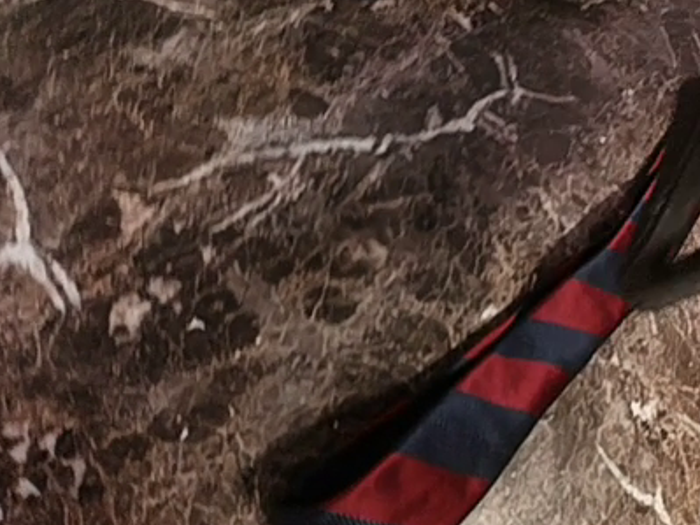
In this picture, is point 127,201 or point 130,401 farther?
point 127,201

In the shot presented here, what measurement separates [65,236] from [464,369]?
0.147m

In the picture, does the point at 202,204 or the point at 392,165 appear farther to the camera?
the point at 392,165

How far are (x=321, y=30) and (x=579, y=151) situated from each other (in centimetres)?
14.5

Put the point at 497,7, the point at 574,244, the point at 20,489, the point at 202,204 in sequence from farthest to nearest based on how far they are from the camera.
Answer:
the point at 497,7 > the point at 574,244 > the point at 202,204 > the point at 20,489

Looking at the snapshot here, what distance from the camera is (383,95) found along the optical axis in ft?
0.840

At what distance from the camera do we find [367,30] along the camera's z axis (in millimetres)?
268

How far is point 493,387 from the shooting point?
210 mm

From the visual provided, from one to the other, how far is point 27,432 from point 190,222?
0.292 feet

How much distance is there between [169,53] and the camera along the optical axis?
0.224 metres

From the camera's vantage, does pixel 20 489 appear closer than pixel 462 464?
Yes

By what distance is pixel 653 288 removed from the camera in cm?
14.1

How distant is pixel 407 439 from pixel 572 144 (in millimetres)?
190

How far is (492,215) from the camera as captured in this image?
25.5cm

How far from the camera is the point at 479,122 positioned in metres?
0.273

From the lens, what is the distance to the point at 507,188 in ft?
0.869

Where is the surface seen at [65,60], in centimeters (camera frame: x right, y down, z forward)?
(-11.0, -7.6, 20.6)

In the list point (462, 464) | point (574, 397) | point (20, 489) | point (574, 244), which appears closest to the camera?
point (20, 489)

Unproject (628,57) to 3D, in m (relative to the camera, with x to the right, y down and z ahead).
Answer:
(0.182, -0.137, 0.352)

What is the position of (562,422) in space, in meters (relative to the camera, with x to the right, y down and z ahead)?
(0.086, 0.066, 0.231)

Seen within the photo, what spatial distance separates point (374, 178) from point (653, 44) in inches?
10.89

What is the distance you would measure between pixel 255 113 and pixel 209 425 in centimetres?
11.9

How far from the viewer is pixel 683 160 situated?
0.142 meters
